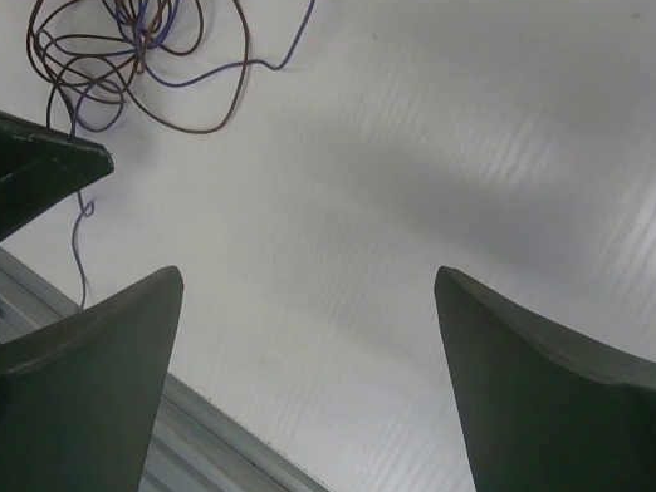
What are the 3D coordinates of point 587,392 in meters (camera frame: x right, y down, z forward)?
(0.037, 0.021, 0.072)

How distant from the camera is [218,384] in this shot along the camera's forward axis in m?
0.300

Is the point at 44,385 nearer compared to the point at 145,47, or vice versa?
the point at 44,385

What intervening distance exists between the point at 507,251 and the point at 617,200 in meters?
0.047

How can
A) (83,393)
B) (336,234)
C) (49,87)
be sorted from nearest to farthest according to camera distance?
1. (83,393)
2. (336,234)
3. (49,87)

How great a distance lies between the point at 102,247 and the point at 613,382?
0.314 meters

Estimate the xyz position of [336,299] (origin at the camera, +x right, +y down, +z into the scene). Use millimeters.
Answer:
(4, 27, 258)

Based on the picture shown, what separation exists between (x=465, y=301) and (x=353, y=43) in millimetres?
155

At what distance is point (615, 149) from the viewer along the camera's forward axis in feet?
0.648

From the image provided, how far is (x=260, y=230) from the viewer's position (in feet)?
0.885

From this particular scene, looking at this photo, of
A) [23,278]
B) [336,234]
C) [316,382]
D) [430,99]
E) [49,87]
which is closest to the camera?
[430,99]

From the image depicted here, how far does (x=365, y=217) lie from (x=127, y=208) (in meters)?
0.158

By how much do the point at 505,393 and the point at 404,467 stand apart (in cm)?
17.9

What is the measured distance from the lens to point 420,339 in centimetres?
24.4

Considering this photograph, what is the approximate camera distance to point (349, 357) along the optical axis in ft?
0.857

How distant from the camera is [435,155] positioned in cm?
22.5

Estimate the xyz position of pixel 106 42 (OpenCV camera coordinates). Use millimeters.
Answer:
(-136, -126, 291)

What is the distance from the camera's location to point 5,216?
0.707 ft

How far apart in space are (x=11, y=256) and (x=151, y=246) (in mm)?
145

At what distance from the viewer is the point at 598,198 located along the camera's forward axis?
202 mm

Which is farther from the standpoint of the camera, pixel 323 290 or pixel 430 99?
pixel 323 290

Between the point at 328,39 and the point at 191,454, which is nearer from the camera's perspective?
the point at 328,39

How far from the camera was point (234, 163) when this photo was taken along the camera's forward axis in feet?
0.884
